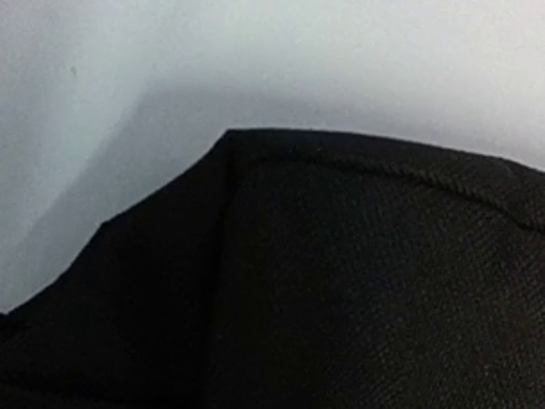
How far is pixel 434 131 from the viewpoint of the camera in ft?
0.447

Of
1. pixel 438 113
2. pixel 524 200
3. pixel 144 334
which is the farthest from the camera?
pixel 438 113

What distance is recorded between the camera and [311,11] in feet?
0.409

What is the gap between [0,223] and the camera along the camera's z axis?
96 millimetres

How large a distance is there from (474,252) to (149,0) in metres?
0.075

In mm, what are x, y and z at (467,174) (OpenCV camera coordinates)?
(36, -6, 109)

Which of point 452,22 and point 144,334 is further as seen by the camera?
point 452,22

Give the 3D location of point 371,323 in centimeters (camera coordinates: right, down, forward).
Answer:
(1.6, 1.9, 9.6)

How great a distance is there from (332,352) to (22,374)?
4.8cm

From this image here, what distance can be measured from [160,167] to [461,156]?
0.055m

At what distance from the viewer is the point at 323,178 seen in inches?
4.02

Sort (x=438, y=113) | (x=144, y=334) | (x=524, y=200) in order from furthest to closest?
(x=438, y=113)
(x=524, y=200)
(x=144, y=334)

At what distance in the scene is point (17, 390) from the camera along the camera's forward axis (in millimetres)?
84

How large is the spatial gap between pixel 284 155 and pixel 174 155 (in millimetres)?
21

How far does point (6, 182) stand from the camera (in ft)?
0.319

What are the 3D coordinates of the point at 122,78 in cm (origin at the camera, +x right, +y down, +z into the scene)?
(-2.7, -2.3, 10.7)

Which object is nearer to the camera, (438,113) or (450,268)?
(450,268)

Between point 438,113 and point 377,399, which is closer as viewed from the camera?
point 377,399

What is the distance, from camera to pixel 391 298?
98 millimetres

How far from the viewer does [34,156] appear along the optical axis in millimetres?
100

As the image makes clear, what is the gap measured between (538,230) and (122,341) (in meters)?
0.080

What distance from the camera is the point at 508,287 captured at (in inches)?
4.18

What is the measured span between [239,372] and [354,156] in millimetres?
41
